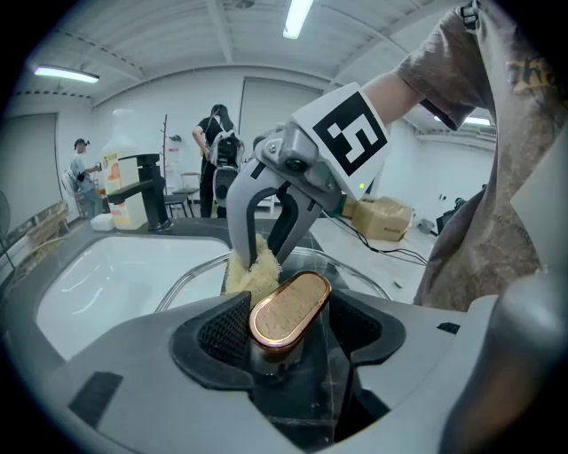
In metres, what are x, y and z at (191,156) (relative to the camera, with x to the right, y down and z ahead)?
(-1.893, -1.362, 2.112)

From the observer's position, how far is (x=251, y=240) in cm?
12.4

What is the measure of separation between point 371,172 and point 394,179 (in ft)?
14.175

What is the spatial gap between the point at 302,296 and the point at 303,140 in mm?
108

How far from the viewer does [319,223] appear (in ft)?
7.822

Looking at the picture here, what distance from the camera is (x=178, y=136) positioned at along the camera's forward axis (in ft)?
6.137

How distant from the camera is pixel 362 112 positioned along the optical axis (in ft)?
0.257

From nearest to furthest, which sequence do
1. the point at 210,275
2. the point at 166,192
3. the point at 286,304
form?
the point at 286,304 < the point at 210,275 < the point at 166,192

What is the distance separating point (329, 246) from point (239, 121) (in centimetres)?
282.0

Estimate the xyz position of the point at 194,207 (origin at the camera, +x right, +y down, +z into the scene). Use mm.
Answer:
(-1831, -359, 2310)

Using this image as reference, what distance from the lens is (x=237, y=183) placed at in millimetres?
107

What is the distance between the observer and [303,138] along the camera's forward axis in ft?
0.268

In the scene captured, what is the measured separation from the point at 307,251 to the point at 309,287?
15.8cm

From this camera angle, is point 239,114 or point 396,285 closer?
point 396,285

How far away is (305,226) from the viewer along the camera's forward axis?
14.0 cm

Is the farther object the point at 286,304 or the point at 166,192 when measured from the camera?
the point at 166,192

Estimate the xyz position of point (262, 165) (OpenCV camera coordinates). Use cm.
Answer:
(-2.2, -5.2, 10.7)

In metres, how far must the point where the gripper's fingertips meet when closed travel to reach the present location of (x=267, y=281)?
0.027

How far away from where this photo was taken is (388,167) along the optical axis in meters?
2.920

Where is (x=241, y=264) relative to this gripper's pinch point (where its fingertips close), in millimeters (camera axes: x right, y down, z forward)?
(-56, -14, 21)

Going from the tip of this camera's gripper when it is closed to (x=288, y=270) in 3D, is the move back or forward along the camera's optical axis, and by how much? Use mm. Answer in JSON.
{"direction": "forward", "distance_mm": 106}

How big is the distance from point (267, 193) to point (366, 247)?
84.03 inches

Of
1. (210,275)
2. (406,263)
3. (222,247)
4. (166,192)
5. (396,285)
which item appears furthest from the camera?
(166,192)

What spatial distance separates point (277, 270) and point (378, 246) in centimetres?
230.1

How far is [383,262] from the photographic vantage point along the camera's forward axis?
5.185 feet

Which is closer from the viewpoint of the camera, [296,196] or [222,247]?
[296,196]

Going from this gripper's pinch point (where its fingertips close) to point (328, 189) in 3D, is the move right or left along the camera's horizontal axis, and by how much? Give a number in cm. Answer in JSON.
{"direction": "right", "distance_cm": 3.0}
